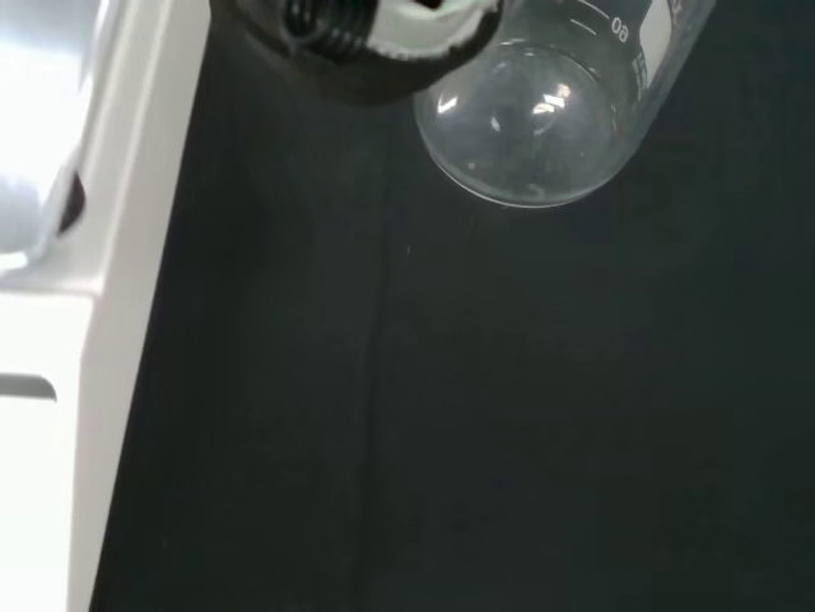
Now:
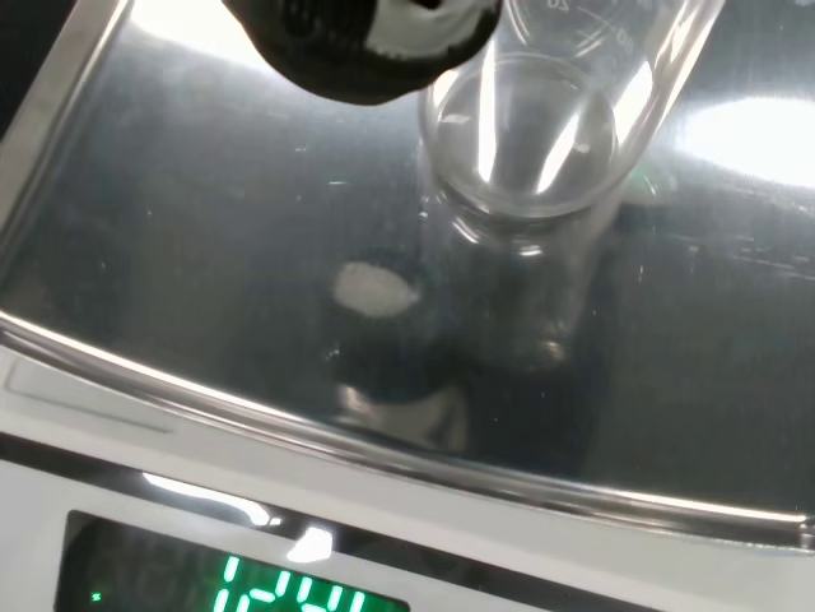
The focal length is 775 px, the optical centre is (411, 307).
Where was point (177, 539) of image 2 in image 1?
out of view
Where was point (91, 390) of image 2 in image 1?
out of view
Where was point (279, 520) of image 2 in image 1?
out of view
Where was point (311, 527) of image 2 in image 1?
out of view
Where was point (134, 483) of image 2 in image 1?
out of view
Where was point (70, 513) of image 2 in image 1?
out of view
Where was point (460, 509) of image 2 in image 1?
out of view
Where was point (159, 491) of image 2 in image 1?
out of view
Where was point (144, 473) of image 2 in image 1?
out of view
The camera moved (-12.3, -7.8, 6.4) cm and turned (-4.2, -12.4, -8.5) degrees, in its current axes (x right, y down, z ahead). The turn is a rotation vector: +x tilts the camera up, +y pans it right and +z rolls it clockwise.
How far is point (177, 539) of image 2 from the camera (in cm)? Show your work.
Same point in image 1: out of view, so can't triangulate
Estimated depth ≈ 17.0 cm
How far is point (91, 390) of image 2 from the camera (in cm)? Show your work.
Same point in image 1: out of view, so can't triangulate
Estimated depth ≈ 17.2 cm
